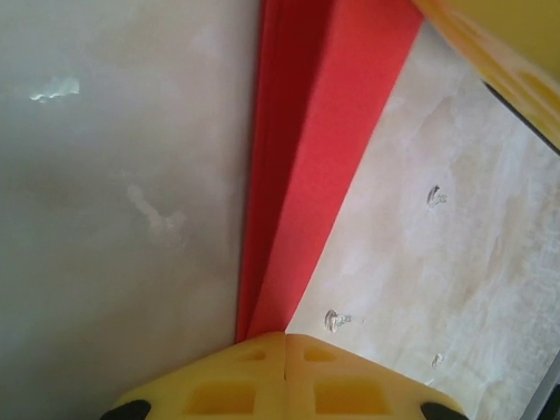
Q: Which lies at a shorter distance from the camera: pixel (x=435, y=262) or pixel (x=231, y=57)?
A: Pixel (x=231, y=57).
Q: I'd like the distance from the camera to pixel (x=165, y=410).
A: About 0.062 m.
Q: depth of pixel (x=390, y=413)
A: About 0.062 m.
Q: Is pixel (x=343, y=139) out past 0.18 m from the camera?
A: No.
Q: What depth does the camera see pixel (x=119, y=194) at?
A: About 0.063 m.
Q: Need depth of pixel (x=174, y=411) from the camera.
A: About 0.062 m.
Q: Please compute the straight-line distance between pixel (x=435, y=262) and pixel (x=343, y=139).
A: About 0.088 m.
